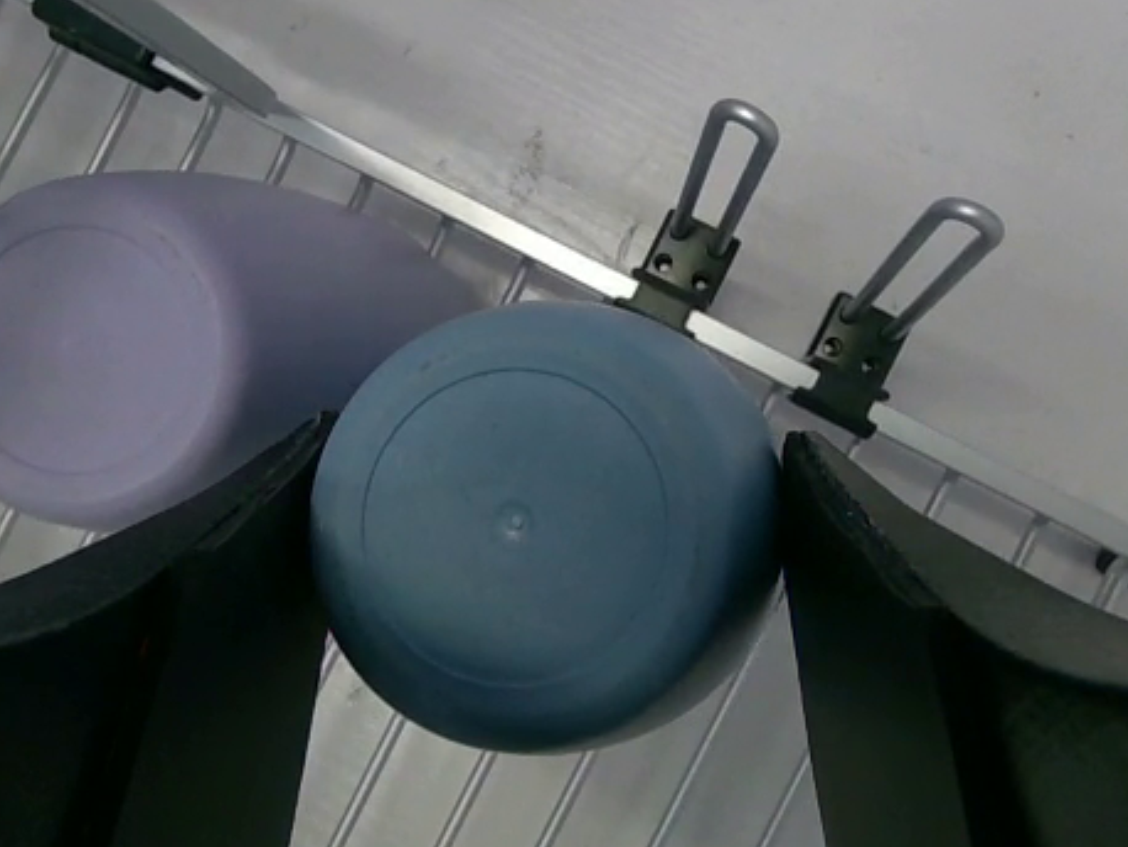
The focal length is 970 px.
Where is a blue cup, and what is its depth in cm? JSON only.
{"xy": [543, 523], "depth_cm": 11.0}
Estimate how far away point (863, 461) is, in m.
0.281
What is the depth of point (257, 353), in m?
0.146
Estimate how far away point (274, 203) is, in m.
0.174
